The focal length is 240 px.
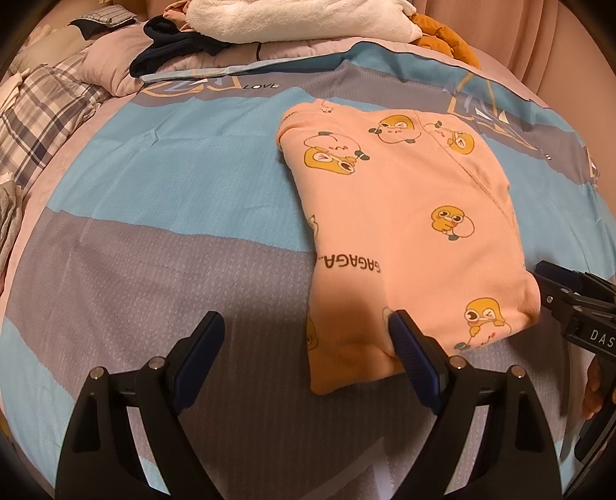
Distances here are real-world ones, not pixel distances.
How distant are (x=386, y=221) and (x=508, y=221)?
0.316ft

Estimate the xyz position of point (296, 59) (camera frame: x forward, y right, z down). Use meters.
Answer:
(0.325, -0.022, -0.349)

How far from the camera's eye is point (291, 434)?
9.2 cm

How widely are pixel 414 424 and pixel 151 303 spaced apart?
0.174m

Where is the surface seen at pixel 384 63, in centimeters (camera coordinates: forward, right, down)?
(32.4, 14.4, -35.5)

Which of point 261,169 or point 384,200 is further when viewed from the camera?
point 261,169

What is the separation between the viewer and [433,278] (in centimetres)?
11.4

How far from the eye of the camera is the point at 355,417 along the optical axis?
97 millimetres

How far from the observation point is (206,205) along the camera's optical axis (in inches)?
6.73

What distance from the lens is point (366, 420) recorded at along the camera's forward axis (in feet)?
0.314

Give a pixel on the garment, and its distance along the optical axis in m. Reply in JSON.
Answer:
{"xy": [404, 215], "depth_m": 0.129}

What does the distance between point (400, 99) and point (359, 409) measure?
0.398 meters

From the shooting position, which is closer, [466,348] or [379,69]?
[466,348]

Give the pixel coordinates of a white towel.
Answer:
(300,19)

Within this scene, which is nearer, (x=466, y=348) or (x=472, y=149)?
(x=466, y=348)

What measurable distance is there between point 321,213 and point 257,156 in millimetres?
124

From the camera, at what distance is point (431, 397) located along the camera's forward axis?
0.060 metres

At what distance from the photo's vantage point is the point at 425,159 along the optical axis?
0.150m

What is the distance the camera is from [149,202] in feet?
0.570
